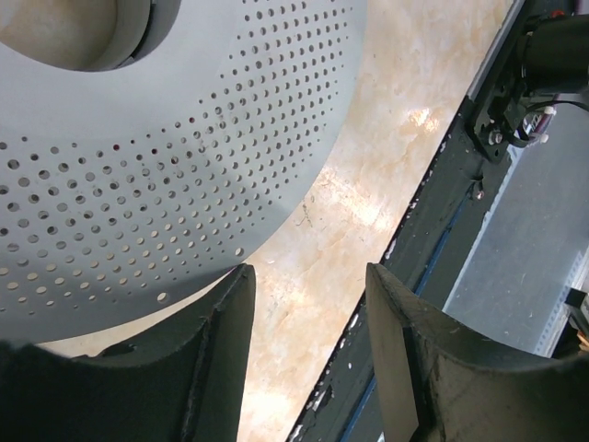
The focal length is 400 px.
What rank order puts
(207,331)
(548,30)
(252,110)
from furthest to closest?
(548,30) > (252,110) > (207,331)

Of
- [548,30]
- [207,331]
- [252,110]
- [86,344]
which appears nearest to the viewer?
[207,331]

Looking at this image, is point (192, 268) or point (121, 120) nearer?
point (121, 120)

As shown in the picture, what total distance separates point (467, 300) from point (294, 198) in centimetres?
33.3

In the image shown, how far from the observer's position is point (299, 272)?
0.259 m

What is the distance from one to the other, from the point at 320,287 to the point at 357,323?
5.9 cm

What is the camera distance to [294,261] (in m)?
0.254

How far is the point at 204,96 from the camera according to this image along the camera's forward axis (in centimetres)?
12.0

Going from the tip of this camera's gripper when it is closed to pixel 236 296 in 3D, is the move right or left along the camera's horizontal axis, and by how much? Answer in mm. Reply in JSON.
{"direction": "left", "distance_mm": 22}

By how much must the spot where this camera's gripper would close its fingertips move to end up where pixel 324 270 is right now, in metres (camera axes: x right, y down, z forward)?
(0.015, 0.014, 0.124)

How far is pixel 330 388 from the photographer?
0.310 metres

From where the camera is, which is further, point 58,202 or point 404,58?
point 404,58

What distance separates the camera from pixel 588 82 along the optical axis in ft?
1.009

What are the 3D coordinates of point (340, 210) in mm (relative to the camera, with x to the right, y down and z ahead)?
(31, -7, 267)

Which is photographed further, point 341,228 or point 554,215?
point 554,215

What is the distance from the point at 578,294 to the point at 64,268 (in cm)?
76.5

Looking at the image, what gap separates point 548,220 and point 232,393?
1.767ft

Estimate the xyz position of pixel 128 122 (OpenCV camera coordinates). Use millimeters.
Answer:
(-45, -27, 109)

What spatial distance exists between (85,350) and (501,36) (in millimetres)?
382

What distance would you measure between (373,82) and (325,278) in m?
0.135

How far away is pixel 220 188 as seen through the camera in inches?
5.17

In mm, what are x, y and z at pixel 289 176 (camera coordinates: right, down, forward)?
(-2, -16, 148)

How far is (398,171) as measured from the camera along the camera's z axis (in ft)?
0.969

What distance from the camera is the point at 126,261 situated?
0.390 ft

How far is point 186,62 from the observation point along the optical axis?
114 mm

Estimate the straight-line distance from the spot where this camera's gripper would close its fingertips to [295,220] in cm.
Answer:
9.8

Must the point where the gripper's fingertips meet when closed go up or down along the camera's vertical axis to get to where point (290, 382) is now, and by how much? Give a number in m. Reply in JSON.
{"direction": "down", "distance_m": 0.095}
